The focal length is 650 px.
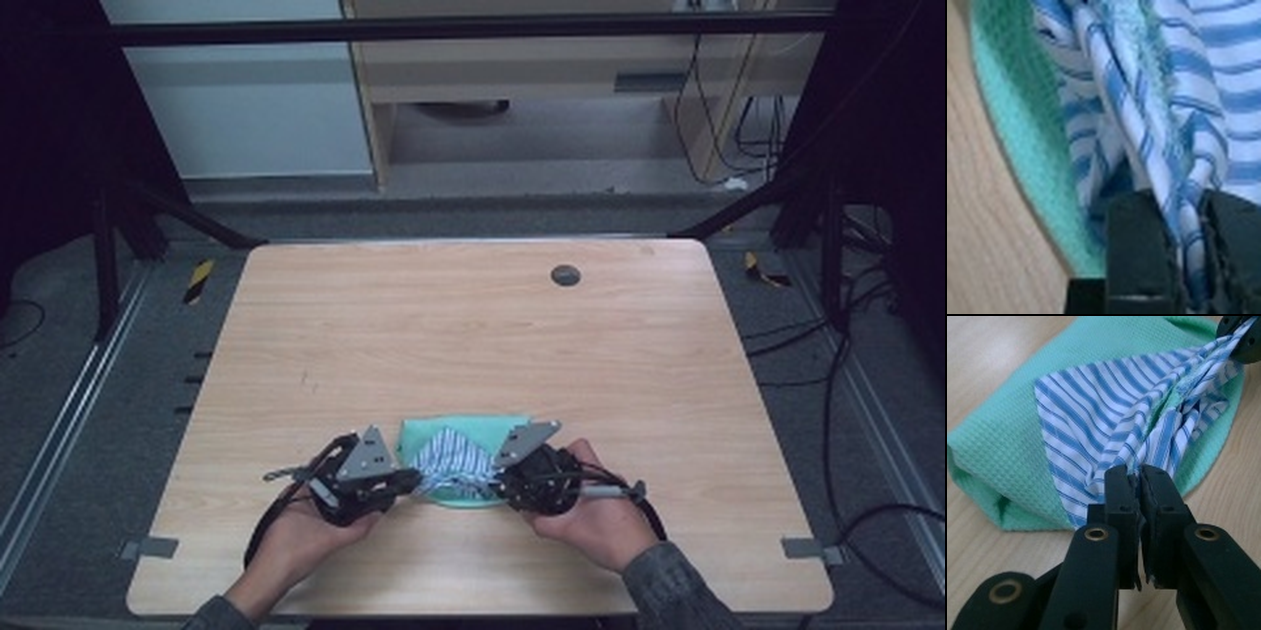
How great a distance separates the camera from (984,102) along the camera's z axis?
0.153 meters

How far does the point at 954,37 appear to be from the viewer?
0.160m

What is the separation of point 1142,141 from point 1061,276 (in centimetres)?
5.1

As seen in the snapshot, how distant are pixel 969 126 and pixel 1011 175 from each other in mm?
15

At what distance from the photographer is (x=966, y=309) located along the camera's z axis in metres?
0.133

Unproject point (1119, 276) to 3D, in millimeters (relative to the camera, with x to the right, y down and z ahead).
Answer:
(2, 14, 77)

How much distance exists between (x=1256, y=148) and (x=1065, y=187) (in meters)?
0.043

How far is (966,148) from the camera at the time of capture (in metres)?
0.148

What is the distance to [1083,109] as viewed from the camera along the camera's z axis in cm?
12.2

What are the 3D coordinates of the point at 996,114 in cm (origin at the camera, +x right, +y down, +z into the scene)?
(-2.4, -0.9, 15.0)

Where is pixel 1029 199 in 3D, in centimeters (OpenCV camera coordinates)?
(-1.6, 0.9, 14.3)

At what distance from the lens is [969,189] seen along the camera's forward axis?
0.473 feet

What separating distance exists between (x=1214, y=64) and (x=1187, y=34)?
0.013 meters

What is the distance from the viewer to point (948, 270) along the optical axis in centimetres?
13.7

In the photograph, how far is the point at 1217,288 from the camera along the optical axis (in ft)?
0.277

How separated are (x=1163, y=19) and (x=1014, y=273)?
0.060 metres

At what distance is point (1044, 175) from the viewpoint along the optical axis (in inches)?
5.65
